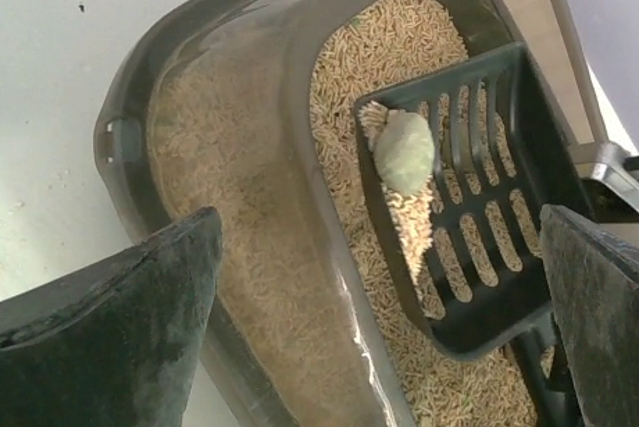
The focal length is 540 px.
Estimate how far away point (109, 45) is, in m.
0.23
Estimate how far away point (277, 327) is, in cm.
16.4
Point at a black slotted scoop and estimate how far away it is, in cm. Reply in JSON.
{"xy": [496, 82], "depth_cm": 24.3}
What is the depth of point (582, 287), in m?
0.12
